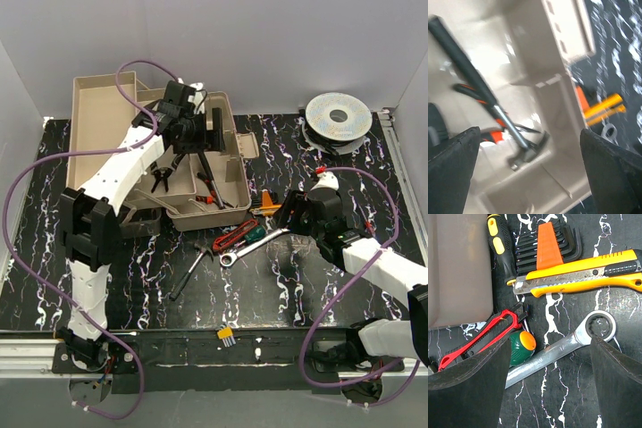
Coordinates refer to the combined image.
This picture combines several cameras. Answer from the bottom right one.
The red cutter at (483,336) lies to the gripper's left.
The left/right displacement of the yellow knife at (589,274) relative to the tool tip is 1.5 inches right.
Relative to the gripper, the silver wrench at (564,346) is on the right.
